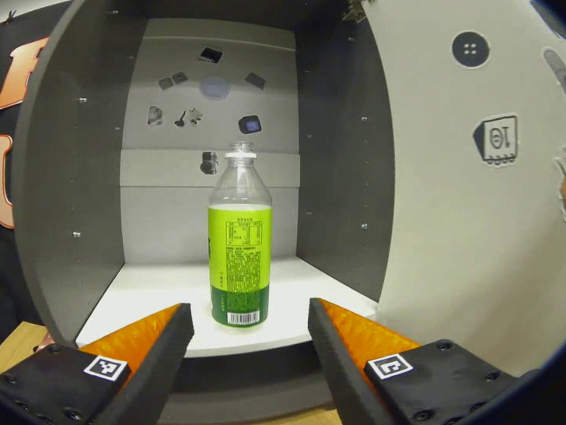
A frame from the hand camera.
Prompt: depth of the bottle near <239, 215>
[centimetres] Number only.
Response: 22.0

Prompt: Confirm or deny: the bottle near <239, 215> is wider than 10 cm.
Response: no

